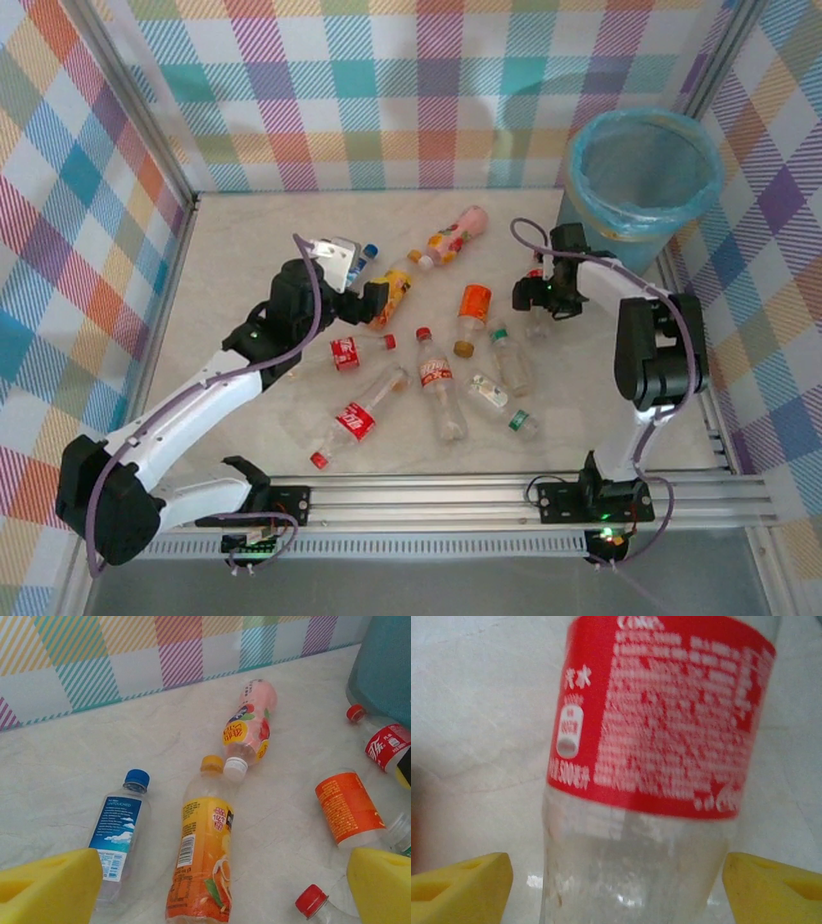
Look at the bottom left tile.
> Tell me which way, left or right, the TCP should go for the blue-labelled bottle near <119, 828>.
I'm going with left.
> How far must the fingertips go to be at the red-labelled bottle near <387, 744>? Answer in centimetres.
Around 40.7 cm, I'd say.
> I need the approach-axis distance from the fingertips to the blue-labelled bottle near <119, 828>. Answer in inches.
Roughly 6.4 in.
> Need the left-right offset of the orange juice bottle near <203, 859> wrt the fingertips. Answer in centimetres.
1.8 cm to the left, approximately.
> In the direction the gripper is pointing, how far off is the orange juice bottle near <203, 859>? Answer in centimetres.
The orange juice bottle near <203, 859>: 13.2 cm.
